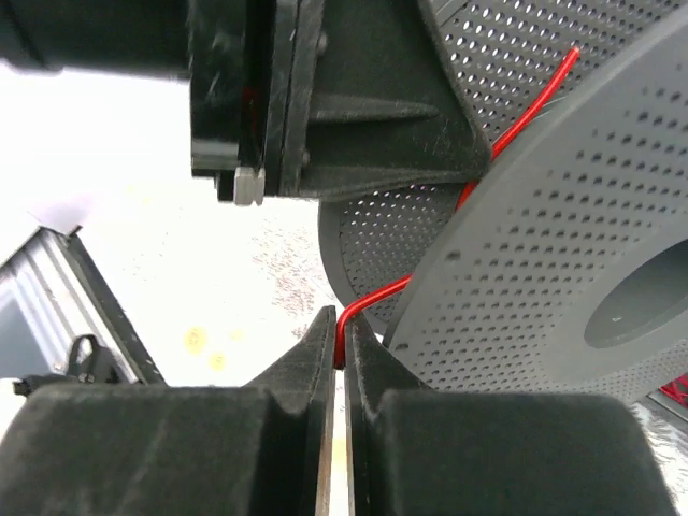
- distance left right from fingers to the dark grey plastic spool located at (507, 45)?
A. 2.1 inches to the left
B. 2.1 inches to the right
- B. 2.1 inches to the right
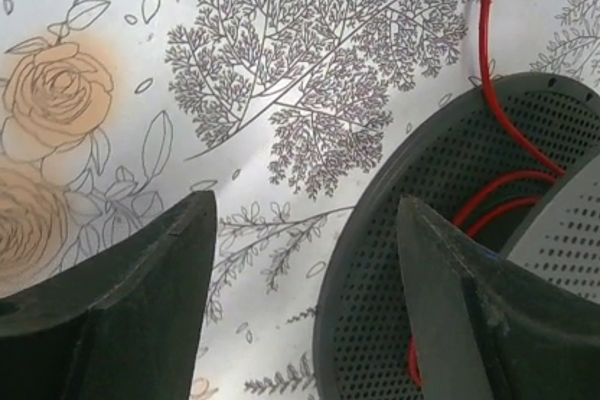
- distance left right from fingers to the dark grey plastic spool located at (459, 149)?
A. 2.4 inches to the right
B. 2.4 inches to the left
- A. 2.4 inches to the right
